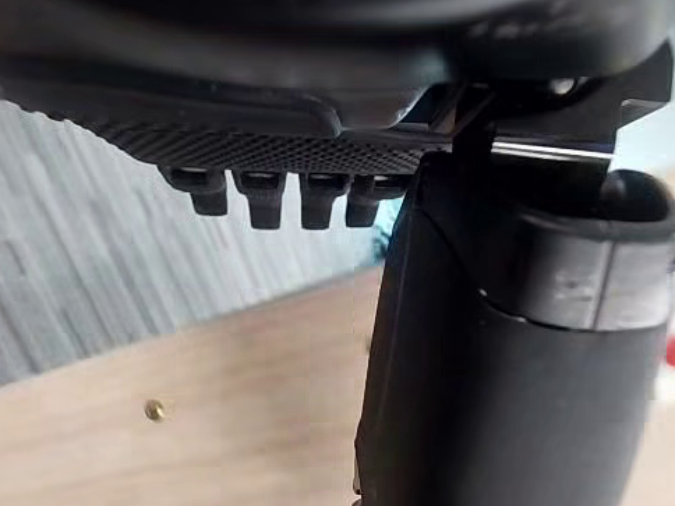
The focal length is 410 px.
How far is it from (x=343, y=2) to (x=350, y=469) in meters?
0.14

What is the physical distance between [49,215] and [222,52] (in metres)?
1.07

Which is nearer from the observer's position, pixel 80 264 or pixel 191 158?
pixel 191 158

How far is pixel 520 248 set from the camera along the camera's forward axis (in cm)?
3.8

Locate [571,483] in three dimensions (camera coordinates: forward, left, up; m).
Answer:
(0.041, -0.024, -0.023)

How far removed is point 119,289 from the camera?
1027mm

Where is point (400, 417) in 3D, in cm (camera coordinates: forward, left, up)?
(5.1, -0.8, -2.1)

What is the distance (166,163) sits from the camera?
9.7cm

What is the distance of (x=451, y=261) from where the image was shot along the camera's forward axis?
4.4 cm

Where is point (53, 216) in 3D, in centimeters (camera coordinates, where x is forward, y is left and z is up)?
(92.4, 62.9, 7.9)

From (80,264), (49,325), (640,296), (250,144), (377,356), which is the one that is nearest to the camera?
(640,296)

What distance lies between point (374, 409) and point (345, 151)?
0.05 m

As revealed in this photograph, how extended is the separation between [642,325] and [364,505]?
0.05 metres

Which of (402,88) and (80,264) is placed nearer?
(402,88)

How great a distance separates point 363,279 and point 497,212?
10.0 cm

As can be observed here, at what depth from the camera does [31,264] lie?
83.8 cm

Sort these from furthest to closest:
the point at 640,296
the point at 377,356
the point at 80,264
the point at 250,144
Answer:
the point at 80,264
the point at 250,144
the point at 377,356
the point at 640,296

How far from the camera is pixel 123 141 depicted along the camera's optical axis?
8.3 cm

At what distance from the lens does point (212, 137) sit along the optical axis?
0.08 metres

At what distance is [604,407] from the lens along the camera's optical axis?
40 millimetres

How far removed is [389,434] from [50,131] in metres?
1.20

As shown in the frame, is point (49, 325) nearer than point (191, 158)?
No

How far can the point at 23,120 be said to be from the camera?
0.94 meters
